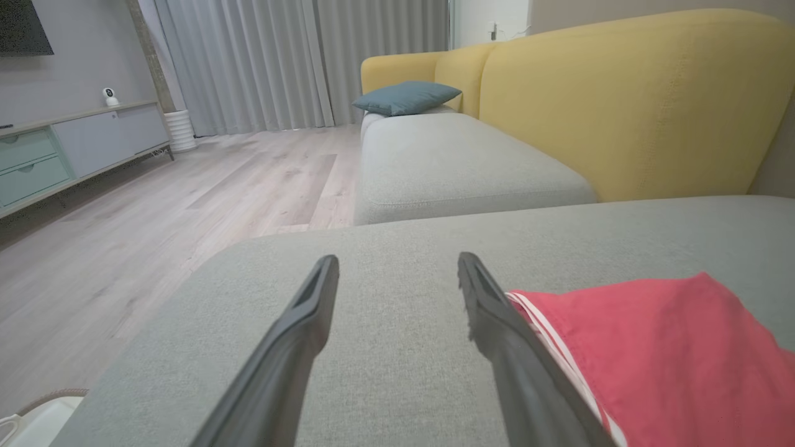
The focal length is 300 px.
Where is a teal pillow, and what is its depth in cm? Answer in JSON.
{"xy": [407, 98], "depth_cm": 162.8}
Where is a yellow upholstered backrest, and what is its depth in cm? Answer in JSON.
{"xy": [647, 97], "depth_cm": 57.8}
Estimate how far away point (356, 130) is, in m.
3.222
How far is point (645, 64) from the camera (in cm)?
57.6
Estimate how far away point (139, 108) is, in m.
2.211
